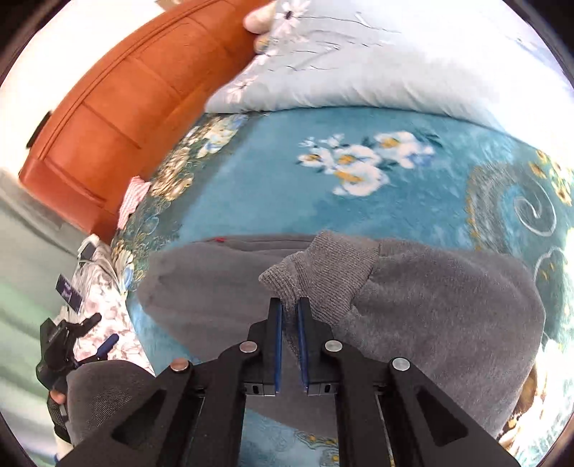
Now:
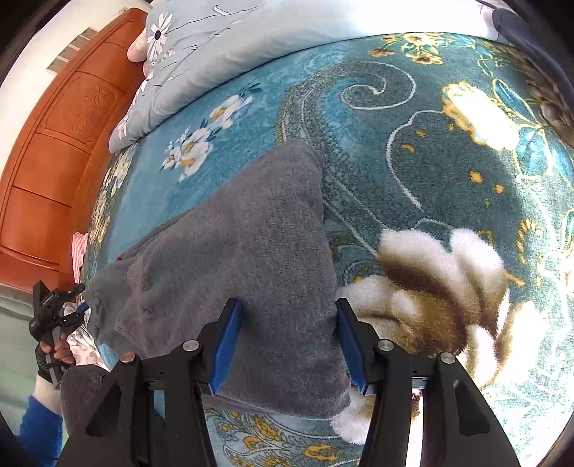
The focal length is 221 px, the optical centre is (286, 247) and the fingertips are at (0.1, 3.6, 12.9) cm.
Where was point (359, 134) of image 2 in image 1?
[523, 250]
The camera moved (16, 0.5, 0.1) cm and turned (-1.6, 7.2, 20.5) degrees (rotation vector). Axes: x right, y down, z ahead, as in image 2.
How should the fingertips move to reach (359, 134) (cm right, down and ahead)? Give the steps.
Same point in image 1: (523, 250)
Lens distortion: too large to triangulate
Estimated depth ≈ 15.4 cm
Right of the camera ≈ 5.9 cm
Down from the camera ≈ -9.1 cm
Offset = (right, down, depth) - fingertips = (5.9, -9.1, 15.4) - (0.1, 3.6, 12.9) = (5.8, -12.7, 2.5) cm
Between the fingers? no
